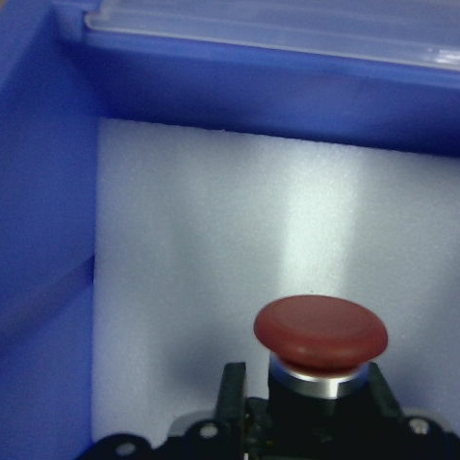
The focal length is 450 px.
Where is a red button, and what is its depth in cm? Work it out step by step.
Position in the image: (319, 334)
Edges: (254, 330), (387, 339)
Span in pixels = √((387 − 254)² + (339 − 330)²) = 133 px
Real span ≈ 4.1 cm
Depth = focal length × real span / span in pixels = 450 × 4.1 / 133 = 13.9 cm
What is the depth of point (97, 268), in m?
0.173
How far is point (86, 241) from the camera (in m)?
0.161
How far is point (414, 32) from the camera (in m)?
0.132
